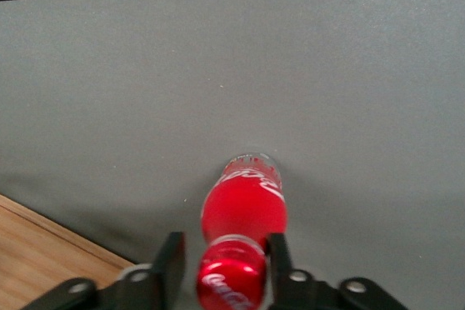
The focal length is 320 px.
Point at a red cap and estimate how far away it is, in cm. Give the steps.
Location: (231, 278)
Edge pixels: (197, 278), (265, 278)
Size in the image = 265 - 197 = 68 px
True size ≈ 2.7 cm
Depth = focal length · true size / size in the image = 320 · 2.7 / 68 = 12.7 cm
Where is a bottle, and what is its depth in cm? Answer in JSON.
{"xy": [243, 209], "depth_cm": 17.0}
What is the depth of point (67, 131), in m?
0.308
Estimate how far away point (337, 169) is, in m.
0.302
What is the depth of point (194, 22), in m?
0.291
